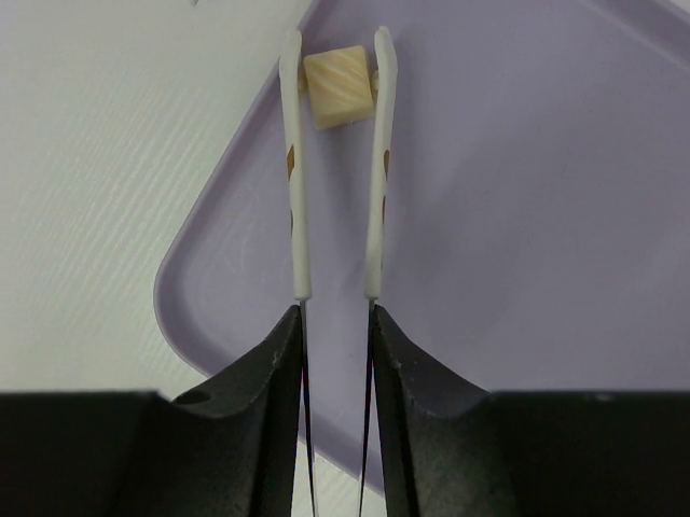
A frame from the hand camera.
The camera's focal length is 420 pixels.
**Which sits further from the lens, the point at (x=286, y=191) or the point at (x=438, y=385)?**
point at (x=286, y=191)

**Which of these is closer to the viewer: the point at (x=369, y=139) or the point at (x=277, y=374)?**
point at (x=277, y=374)

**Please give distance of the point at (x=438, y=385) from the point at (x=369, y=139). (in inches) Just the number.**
4.8

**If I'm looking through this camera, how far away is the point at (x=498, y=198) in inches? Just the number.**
6.9

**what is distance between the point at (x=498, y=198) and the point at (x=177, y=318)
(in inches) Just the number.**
6.1

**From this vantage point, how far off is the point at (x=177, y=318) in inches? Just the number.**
7.8

